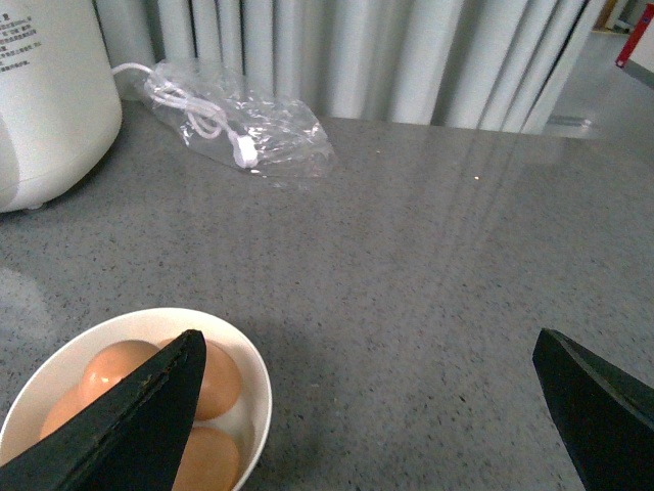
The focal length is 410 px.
Query: Report the horizontal and vertical correction that brings the gripper in line with the white appliance seen at (x=59, y=102). Answer in centimetres.
Result: 21.7cm left, then 1.2cm up.
Query: Find: distance between gripper tips and the bowl seen at (x=246, y=421). Answer in centimetres.
Result: 13.9cm.
